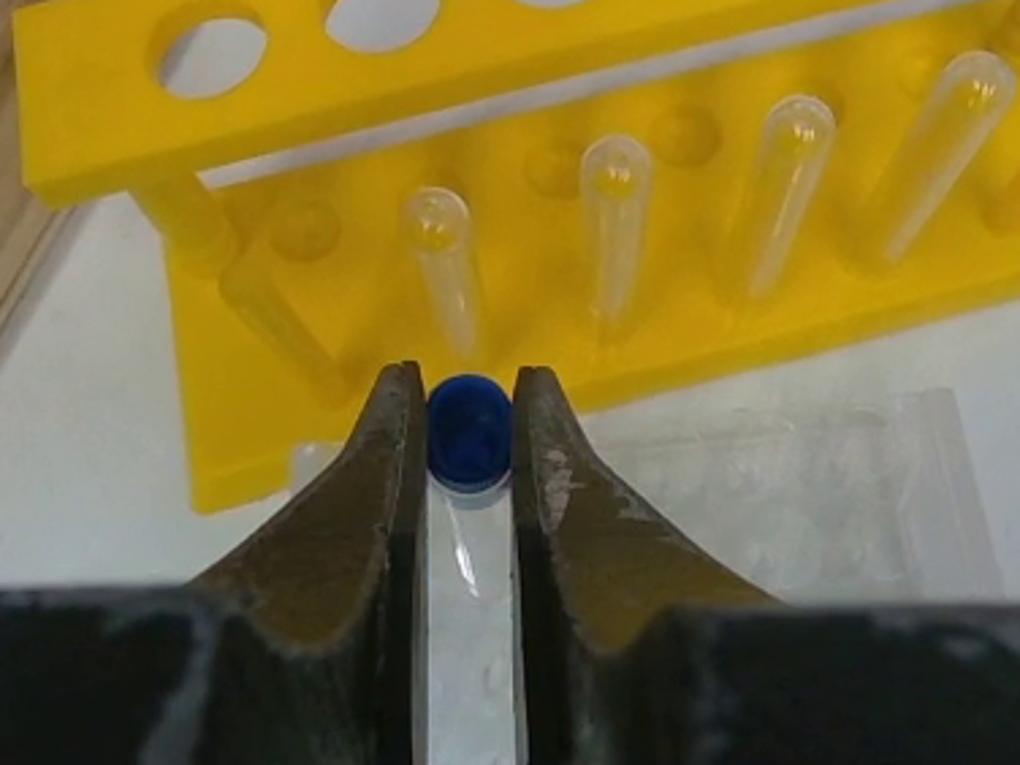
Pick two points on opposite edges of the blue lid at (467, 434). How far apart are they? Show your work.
Real size: about 1.5 cm
Opposite edges: (467, 375), (467, 492)
Apparent size = 492 - 375 = 117 px
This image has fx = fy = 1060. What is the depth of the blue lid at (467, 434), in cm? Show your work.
Distance from the camera = focal length * real size / apparent size = 1060 * 1.5 / 117 = 13.6 cm
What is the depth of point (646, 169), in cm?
17.7
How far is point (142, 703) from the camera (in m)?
0.032
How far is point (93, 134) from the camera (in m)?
0.182
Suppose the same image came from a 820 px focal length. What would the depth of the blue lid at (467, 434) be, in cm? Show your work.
Distance from the camera = focal length * real size / apparent size = 820 * 1.5 / 117 = 10.5 cm
